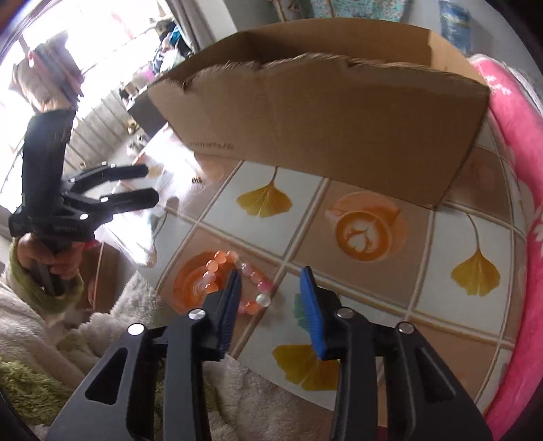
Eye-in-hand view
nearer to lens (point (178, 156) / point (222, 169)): point (222, 169)
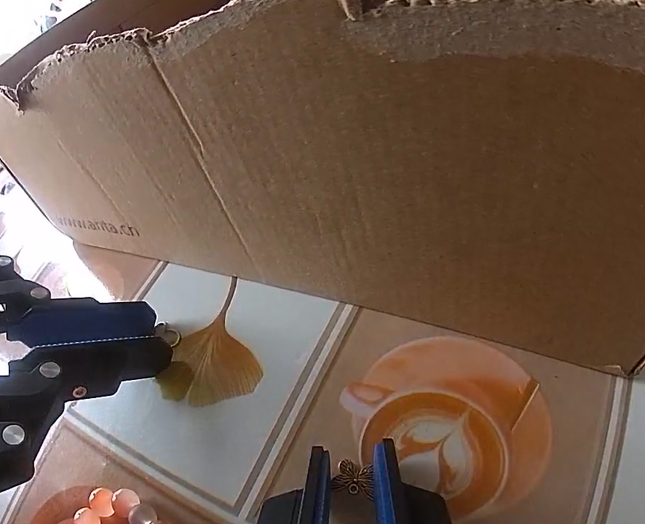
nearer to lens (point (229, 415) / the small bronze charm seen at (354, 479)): small bronze charm seen at (354, 479)
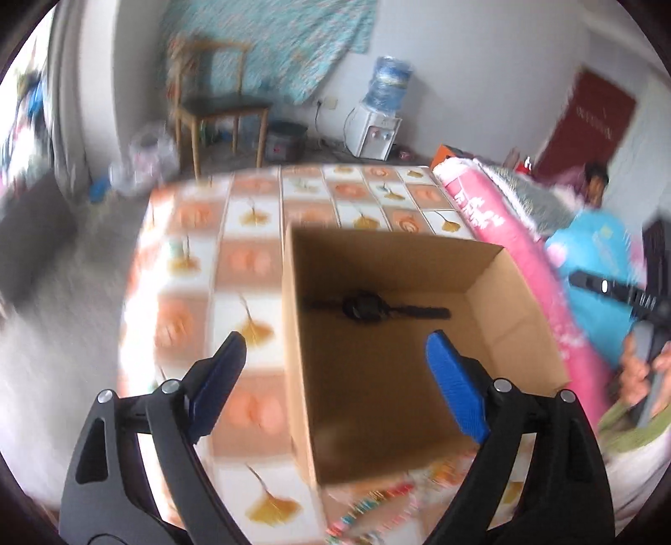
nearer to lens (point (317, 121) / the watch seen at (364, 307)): watch seen at (364, 307)
